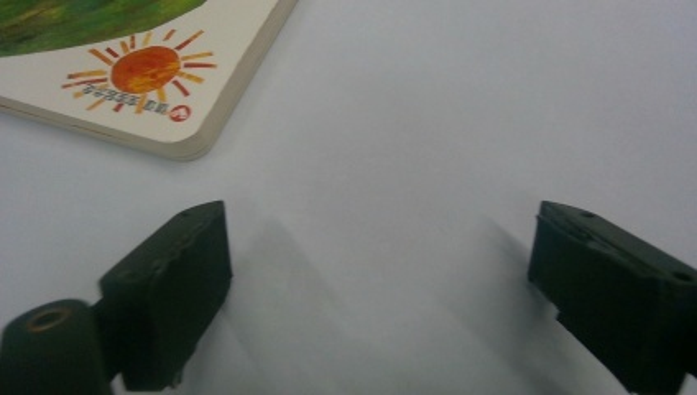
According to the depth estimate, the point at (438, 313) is 9.9 centimeters from the camera.
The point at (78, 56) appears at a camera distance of 13.8 centimeters.
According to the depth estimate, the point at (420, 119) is 12.8 centimeters from the camera.
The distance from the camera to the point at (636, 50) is 14.1 centimeters.
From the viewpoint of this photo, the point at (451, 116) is 12.8 centimeters away.
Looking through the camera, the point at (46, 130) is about 12.7 centimeters away.
